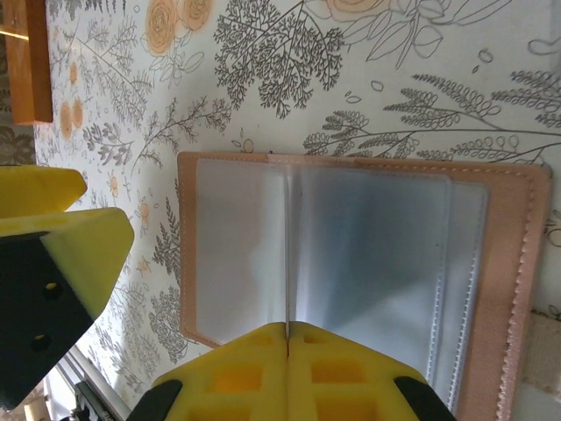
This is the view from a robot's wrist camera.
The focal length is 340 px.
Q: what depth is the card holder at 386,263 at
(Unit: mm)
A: About 124 mm
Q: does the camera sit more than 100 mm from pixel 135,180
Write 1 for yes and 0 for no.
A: 1
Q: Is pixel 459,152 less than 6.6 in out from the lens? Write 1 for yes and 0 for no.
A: 1
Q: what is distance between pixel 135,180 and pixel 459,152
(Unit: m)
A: About 0.230 m
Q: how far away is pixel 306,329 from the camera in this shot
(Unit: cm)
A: About 8.4 cm
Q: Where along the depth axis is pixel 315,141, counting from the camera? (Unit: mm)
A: About 144 mm
